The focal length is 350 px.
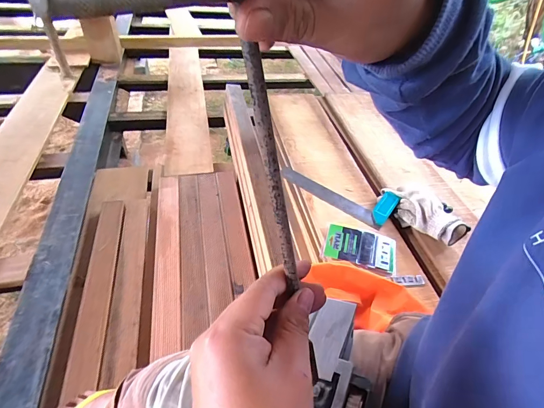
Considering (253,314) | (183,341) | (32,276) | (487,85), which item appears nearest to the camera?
(253,314)

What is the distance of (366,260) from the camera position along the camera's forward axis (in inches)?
28.14

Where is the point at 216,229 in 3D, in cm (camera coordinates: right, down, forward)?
(-17.6, 8.1, 115.5)

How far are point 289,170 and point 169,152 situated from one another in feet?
2.769

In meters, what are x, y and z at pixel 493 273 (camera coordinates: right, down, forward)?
(0.172, 0.054, 0.258)

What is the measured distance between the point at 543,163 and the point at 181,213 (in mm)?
1120

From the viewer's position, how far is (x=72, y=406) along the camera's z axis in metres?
0.754

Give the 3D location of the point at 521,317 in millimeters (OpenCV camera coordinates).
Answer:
(172, 78, 226)

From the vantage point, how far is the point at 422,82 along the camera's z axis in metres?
0.218

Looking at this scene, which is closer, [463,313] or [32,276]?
[463,313]

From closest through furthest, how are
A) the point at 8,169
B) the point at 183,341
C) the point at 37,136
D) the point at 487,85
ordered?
the point at 487,85, the point at 183,341, the point at 8,169, the point at 37,136

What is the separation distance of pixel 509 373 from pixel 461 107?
0.655ft

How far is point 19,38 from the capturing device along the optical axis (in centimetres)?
198.5

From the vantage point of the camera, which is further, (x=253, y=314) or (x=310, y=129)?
(x=310, y=129)

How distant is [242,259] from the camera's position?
3.469ft

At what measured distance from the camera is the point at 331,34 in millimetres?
158

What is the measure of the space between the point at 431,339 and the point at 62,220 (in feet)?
3.667

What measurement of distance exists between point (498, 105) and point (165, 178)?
4.124 ft

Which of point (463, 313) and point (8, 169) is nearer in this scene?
point (463, 313)

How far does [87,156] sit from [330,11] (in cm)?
145.0

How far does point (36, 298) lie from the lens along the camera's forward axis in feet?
3.038

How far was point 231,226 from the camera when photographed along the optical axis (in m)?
1.135

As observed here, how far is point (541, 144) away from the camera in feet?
0.804
